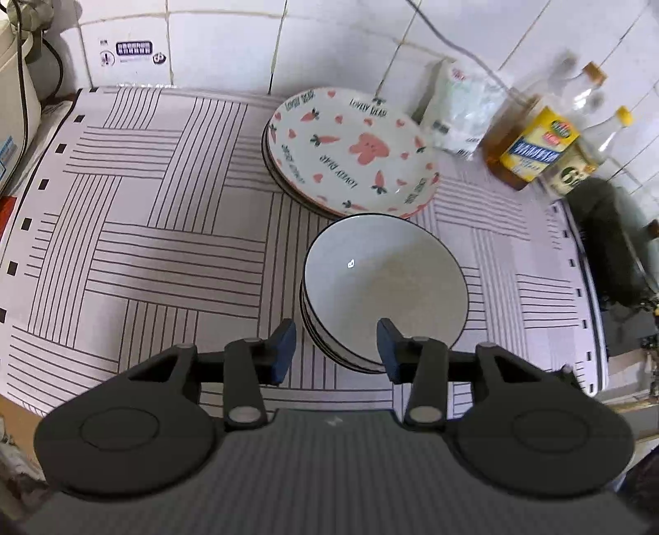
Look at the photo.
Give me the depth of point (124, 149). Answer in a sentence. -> The distance between the lens and point (124, 149) is 301 mm.
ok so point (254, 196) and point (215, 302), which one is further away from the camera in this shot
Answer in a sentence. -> Seen from the camera, of point (254, 196) and point (215, 302) the further one is point (254, 196).
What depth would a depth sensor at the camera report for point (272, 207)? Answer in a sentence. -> The distance between the lens and point (272, 207) is 314 mm.
